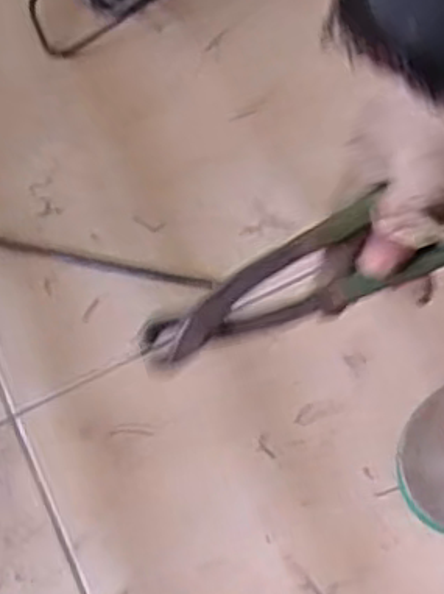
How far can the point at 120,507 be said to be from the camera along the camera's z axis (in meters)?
0.555

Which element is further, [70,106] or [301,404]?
[70,106]

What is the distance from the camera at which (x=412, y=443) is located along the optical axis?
542 mm

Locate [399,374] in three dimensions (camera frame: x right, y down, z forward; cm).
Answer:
(11.7, 5.1, 58.2)

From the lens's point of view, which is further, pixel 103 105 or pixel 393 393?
pixel 103 105

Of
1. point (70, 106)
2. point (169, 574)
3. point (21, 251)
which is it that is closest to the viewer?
point (169, 574)

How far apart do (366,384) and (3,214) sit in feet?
0.988

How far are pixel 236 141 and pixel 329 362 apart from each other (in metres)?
0.212

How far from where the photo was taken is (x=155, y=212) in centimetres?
67.2

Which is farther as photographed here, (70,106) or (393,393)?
(70,106)

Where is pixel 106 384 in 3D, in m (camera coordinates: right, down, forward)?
(-0.076, 0.058, 0.600)

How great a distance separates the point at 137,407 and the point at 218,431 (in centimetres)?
5.6

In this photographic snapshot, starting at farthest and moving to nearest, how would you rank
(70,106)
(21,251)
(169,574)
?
1. (70,106)
2. (21,251)
3. (169,574)

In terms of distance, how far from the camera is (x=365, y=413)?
572 millimetres

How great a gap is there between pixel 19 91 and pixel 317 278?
383 mm

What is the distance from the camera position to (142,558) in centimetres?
53.4

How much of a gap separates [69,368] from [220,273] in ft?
0.412

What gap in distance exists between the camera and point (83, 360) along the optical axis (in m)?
0.612

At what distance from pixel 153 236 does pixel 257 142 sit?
11.8 centimetres

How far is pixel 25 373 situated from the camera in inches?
23.93

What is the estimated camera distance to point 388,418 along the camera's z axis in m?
0.567

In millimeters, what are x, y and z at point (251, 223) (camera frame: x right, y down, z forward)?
(22, -55, 667)

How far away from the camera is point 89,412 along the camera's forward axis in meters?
0.593
